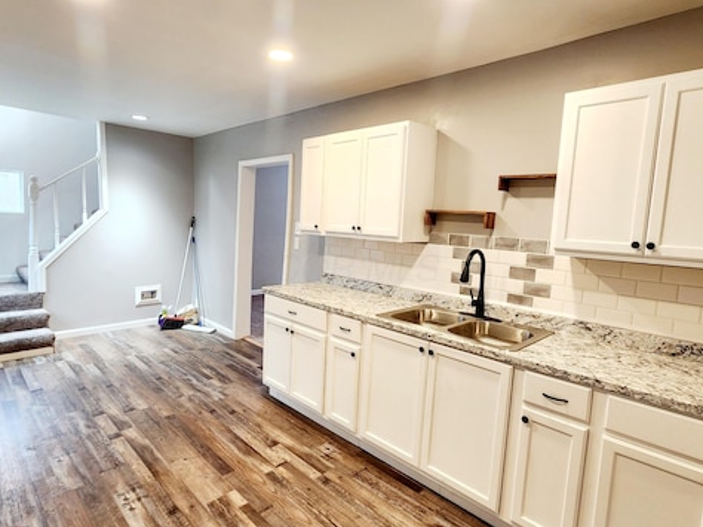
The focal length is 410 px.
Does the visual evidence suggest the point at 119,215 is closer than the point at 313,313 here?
No

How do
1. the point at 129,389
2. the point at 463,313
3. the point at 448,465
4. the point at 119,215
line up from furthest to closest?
the point at 119,215 > the point at 129,389 > the point at 463,313 > the point at 448,465

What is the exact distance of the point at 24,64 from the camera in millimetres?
2904

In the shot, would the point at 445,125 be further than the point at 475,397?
Yes

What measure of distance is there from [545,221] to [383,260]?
1.22 metres

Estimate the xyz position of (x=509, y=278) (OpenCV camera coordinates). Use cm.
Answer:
(94, 9, 248)

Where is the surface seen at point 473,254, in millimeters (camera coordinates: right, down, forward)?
(717, -52, 2436)

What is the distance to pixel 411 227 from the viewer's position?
2784 millimetres

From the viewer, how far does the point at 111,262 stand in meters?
4.91

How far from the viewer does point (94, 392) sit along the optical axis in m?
3.33

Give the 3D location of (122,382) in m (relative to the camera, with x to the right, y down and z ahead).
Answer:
(-2.00, 1.03, 3.54)

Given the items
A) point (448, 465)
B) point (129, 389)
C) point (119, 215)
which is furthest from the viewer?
point (119, 215)

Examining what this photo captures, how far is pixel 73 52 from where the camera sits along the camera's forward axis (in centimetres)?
267

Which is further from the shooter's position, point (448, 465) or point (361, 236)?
point (361, 236)

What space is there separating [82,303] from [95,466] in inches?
116

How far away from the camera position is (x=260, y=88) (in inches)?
127

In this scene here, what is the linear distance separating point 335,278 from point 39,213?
459 centimetres

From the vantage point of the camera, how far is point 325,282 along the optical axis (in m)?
3.64

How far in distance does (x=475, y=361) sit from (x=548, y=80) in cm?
160

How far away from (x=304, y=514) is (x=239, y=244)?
3.25 metres

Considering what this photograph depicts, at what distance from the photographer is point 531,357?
1820mm

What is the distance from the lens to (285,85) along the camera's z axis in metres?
3.13

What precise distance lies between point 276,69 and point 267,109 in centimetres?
112
